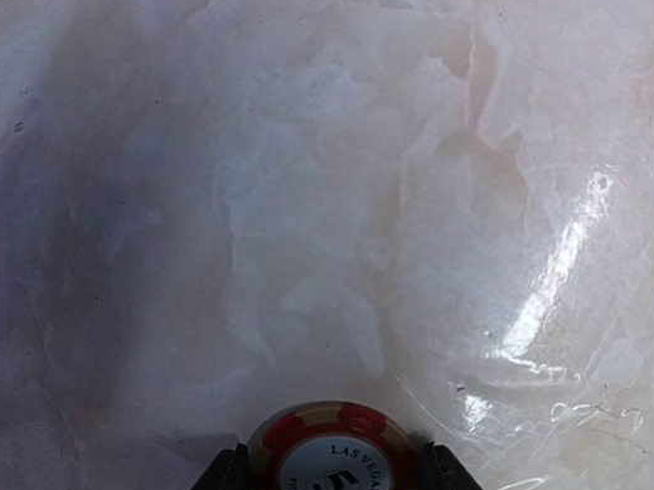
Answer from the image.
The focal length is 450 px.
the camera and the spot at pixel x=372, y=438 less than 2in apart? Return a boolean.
false
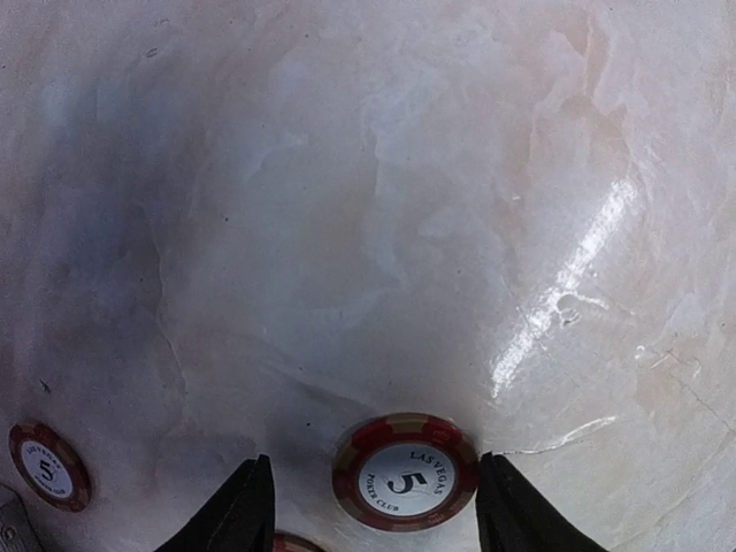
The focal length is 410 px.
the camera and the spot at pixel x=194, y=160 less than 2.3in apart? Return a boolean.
false
